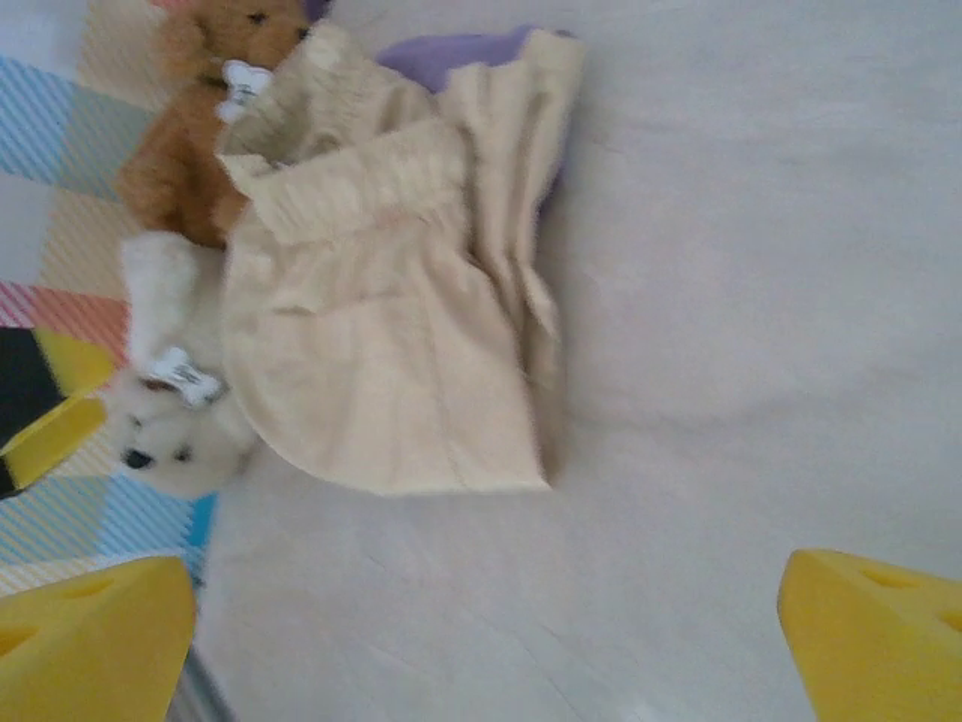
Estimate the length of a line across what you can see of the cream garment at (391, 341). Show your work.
Physical size ≈ 23.9 cm
Opposite edges: (385, 494), (402, 79)
Size in pixels = sqrt((402 - 385)^2 + (494 - 79)^2) = 415 px
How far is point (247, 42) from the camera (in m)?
0.468
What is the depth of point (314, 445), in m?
0.354
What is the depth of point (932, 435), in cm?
19.2
